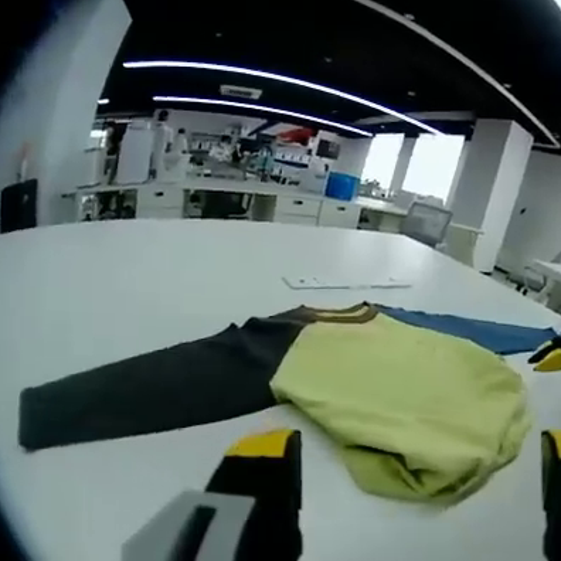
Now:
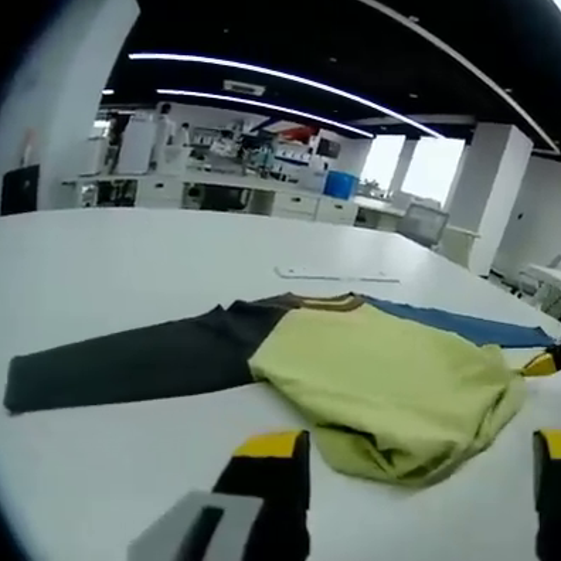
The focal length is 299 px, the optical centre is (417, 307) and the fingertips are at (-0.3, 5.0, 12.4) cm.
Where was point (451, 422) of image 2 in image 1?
[475, 437]
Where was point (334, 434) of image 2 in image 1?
[363, 454]
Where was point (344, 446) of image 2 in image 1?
[374, 467]
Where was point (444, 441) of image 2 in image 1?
[471, 458]
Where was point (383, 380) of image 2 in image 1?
[405, 395]
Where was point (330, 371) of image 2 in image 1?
[353, 389]
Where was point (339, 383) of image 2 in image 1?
[362, 401]
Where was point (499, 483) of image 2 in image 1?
[518, 495]
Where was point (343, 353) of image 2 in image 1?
[364, 368]
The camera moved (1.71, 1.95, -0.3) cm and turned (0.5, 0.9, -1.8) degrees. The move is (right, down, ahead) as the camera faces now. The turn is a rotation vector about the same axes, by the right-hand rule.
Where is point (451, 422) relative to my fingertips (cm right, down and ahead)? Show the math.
Match in image 1: (475, 437)
Lens distortion: too large to triangulate
Depth by eye ~ 27.6 cm
Right of the camera ~ 3.3 cm
Down from the camera ~ 11.3 cm
Offset = (right, down, depth) - fingertips = (3.3, 11.3, 27.6) - (-0.3, 5.0, 12.4) = (3.6, 6.3, 15.2) cm
Is that point where the fingertips would close? no
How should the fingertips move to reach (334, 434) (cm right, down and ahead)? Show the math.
Match in image 1: (363, 454)
Lens distortion: too large to triangulate
Depth by eye ~ 22.8 cm
Right of the camera ~ -6.9 cm
Down from the camera ~ 10.6 cm
Offset = (right, down, depth) - fingertips = (-6.9, 10.6, 22.8) - (-0.3, 5.0, 12.4) = (-6.6, 5.6, 10.4) cm
Is that point where the fingertips would close? no
